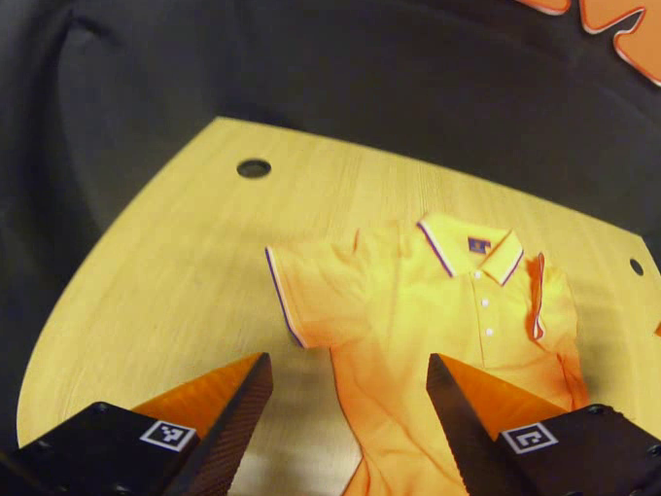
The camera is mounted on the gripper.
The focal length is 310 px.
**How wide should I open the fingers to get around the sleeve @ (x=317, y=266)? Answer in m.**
0.102 meters

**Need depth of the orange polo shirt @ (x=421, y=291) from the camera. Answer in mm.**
358 millimeters

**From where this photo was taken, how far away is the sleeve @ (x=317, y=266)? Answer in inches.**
14.6 inches

